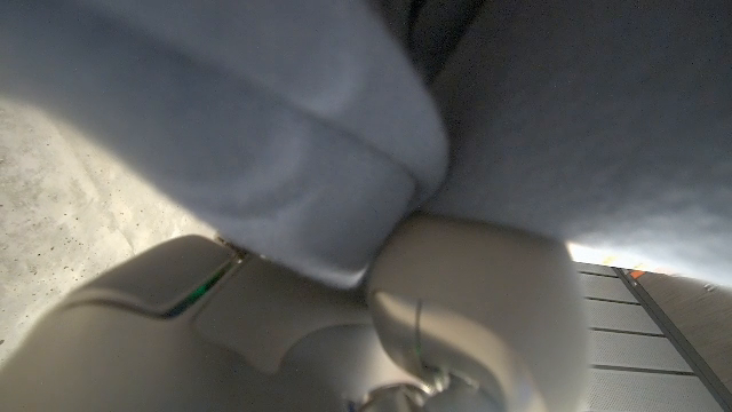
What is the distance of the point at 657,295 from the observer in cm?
176.4

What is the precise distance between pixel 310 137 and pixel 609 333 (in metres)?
2.25

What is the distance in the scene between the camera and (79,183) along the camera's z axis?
0.42 metres

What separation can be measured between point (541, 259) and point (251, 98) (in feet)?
0.21

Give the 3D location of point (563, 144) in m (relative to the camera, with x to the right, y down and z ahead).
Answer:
(0.038, -0.012, 0.048)

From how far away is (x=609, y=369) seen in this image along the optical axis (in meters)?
1.41

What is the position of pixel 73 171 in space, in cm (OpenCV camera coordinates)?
(-46.4, -6.2, 41.0)

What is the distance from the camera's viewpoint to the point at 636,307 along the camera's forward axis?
1.74 metres

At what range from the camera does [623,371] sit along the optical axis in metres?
1.42

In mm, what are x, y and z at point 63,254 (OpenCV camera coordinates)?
(-479, 63, 409)

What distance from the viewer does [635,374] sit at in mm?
1419

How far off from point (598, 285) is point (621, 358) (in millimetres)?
480

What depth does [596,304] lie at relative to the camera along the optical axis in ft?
5.48

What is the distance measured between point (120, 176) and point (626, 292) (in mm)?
2763

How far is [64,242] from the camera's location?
1.343ft

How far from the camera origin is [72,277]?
428 mm

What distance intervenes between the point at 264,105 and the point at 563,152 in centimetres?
5.7
